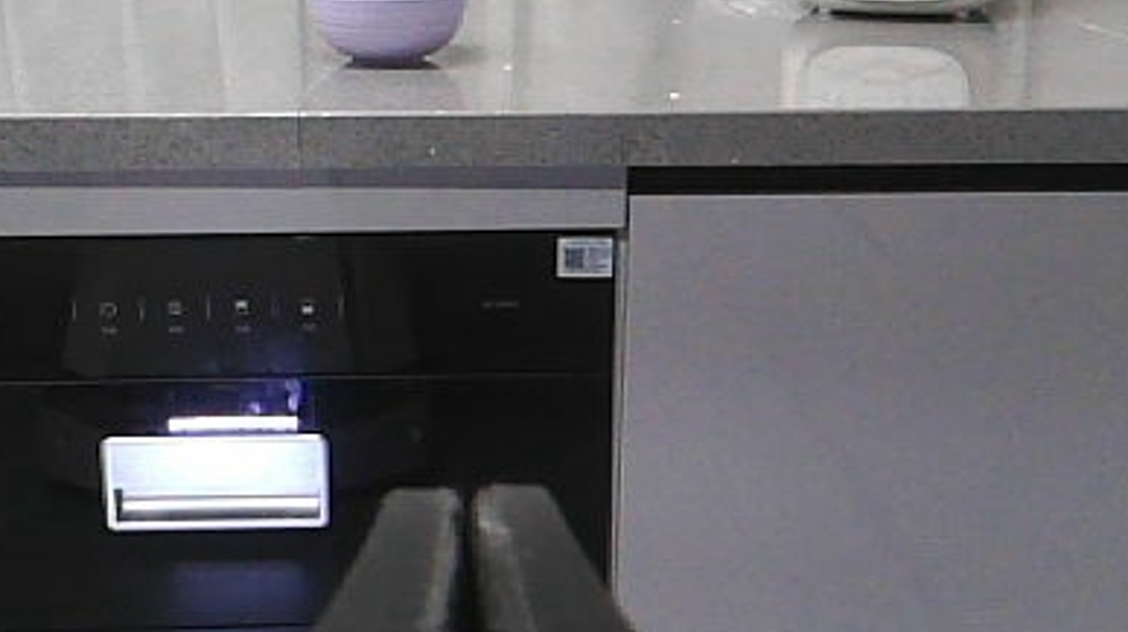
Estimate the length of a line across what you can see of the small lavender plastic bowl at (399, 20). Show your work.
True span ≈ 11.6 cm
Edges: (313, 20), (461, 20)
Span in pixels = 461 - 313 = 148 px
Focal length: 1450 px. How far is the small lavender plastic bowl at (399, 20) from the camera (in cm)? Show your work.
Depth = focal length * true span / span in pixels = 1450 * 11.6 / 148 = 113.6 cm
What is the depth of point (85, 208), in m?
1.013
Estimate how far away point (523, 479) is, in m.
1.090
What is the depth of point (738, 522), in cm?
107.5
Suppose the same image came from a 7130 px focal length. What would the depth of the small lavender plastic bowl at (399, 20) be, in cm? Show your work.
Depth = focal length * true span / span in pixels = 7130 * 11.6 / 148 = 558.8 cm
